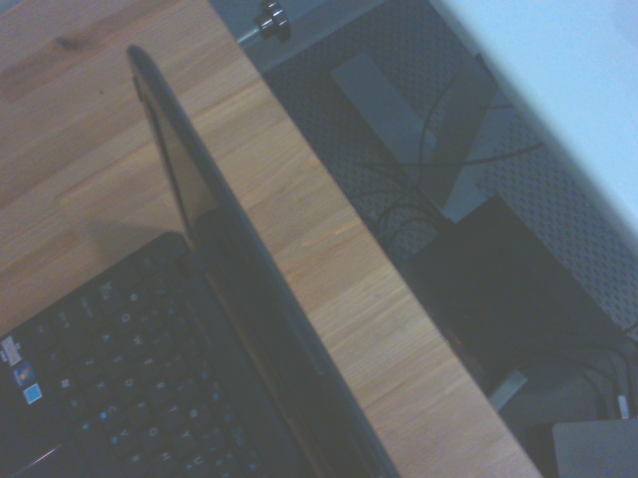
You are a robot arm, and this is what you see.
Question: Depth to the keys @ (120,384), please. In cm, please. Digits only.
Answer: 40.2

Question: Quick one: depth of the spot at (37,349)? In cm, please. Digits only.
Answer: 41.6

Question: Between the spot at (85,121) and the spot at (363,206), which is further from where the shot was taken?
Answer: spot at (363,206)

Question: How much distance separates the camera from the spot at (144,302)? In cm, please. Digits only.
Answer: 41.5

